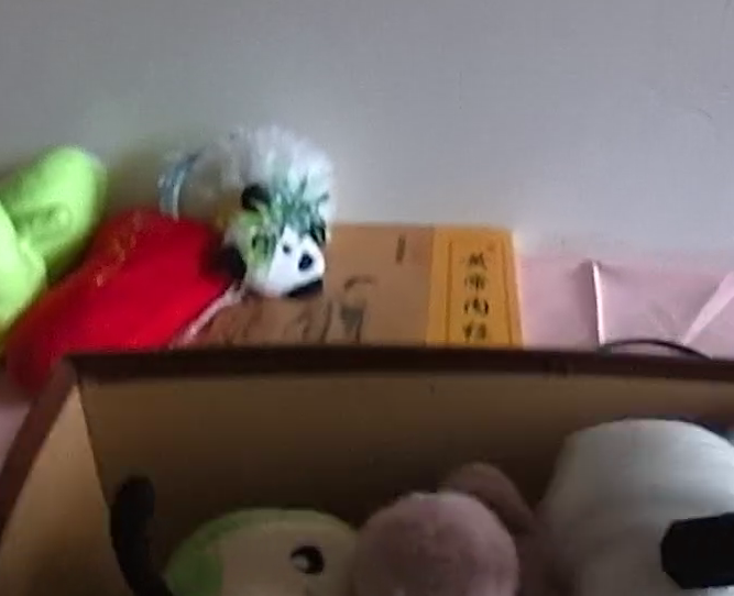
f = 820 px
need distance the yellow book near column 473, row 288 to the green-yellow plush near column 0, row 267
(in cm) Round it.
roughly 28 cm

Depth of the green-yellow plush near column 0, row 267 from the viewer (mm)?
roughly 426 mm

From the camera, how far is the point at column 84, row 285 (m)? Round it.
roughly 0.44 m

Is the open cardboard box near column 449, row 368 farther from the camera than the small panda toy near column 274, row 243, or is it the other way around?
the small panda toy

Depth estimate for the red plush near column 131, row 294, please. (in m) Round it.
roughly 0.44 m

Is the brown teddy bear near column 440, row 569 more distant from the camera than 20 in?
no

